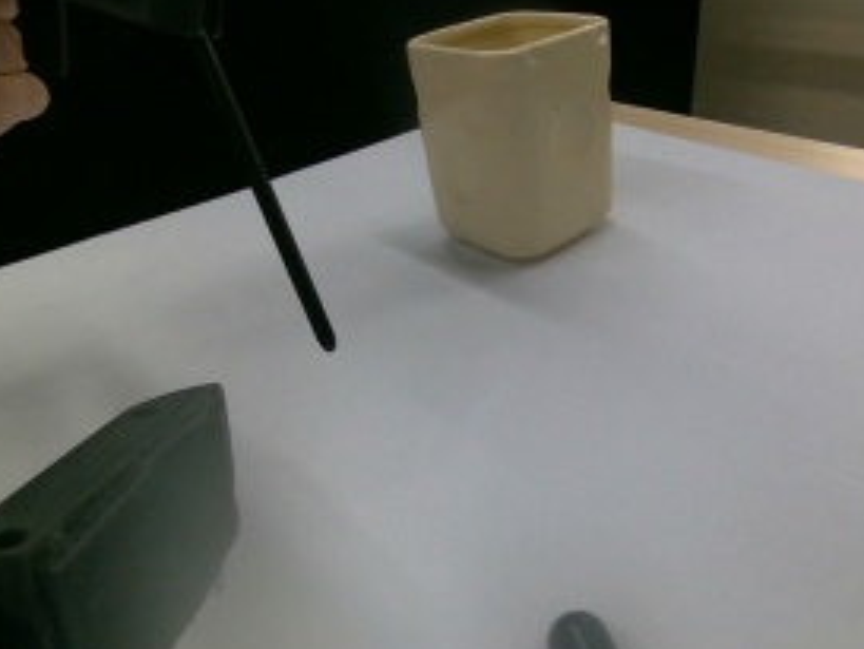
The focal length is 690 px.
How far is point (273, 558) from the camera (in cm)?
22.5
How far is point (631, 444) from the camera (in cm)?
24.7
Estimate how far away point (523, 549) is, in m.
0.216
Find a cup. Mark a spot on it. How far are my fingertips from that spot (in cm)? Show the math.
Where the fingertips would meet: at (549, 402), depth ≈ 11.2 cm
Cup: at (507, 71), depth ≈ 30.7 cm
Ahead = object depth - fingertip depth = 30.7 - 11.2 = 19.5 cm
Right of the fingertips ≈ -0.3 cm
Down from the fingertips ≈ -13.7 cm
Total distance = √(ahead² + right² + down²) = √(19.5² + (-0.3)² + (-13.7)²) = 23.8 cm
